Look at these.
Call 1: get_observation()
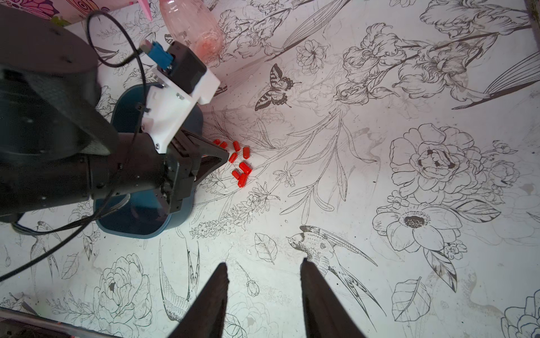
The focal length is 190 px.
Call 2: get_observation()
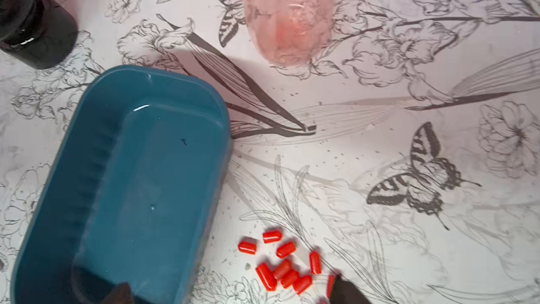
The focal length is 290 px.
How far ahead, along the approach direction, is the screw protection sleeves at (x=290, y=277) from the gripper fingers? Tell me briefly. Something like 11.7 cm.
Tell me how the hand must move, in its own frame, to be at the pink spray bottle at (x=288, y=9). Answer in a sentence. Move 4.5 cm to the right, 6.8 cm up and 20.3 cm forward.
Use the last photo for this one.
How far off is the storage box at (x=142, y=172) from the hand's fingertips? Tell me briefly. roughly 25.7 cm
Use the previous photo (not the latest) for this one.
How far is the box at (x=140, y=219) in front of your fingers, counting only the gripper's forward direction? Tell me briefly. 21.4 cm or so.
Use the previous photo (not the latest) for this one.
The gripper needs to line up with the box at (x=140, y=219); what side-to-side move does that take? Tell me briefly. I'd say 23.8 cm to the left.
